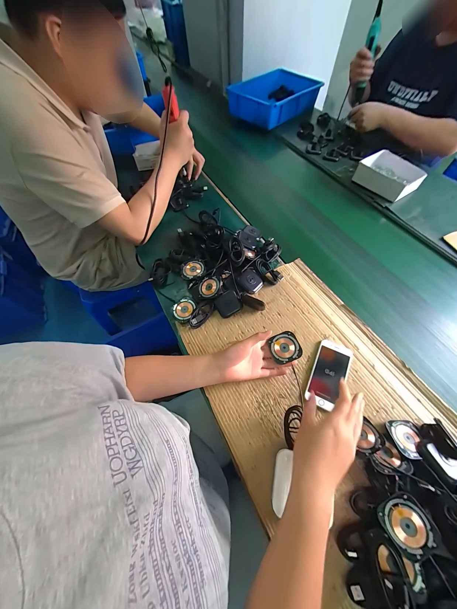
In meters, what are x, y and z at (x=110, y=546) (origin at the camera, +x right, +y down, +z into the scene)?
(-0.095, 0.196, 0.176)

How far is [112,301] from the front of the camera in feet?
4.100

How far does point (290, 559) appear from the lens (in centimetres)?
24.7

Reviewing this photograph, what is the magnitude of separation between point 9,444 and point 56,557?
8.7cm

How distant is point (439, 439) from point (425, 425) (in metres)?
0.025

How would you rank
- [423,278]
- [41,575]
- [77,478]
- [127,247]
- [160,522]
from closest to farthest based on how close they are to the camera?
[41,575] < [77,478] < [160,522] < [423,278] < [127,247]

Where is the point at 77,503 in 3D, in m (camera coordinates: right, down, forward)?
(-0.124, 0.165, 0.179)

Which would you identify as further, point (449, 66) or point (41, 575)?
point (449, 66)

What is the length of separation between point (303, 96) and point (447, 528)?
1.451 meters

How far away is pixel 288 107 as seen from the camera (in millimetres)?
965

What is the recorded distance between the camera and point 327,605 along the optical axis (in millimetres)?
301

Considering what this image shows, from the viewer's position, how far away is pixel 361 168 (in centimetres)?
73.1

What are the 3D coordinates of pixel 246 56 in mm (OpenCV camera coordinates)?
(86, -1219, 1067)

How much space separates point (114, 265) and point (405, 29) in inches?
53.03

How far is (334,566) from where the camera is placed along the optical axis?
315 mm

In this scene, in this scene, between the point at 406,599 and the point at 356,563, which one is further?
the point at 356,563

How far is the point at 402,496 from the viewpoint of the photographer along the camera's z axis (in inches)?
12.48

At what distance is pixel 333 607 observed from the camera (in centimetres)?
29.8

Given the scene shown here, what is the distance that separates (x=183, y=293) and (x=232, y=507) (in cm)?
49.6

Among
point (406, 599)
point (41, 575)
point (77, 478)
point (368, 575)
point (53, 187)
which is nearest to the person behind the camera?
point (41, 575)

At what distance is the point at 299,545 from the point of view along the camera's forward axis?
24.9cm

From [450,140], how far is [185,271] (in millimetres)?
1016

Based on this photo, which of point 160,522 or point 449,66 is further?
point 449,66
